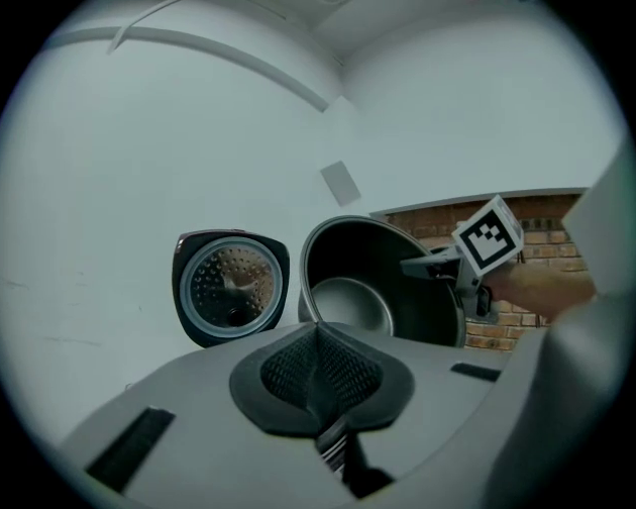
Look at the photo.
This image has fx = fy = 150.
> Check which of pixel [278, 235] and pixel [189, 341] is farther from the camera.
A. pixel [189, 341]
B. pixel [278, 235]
B
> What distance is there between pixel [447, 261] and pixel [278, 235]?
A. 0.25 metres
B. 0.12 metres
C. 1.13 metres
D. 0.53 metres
D
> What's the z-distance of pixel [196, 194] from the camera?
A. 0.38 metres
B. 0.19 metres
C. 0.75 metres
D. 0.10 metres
A
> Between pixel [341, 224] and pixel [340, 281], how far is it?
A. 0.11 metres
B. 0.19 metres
A
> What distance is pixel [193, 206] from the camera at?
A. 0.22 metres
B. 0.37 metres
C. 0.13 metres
B
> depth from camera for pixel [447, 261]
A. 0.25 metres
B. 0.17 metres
B
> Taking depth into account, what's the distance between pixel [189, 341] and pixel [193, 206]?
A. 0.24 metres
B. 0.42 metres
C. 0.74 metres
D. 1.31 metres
B
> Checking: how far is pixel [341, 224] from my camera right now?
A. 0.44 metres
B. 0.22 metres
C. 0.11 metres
B
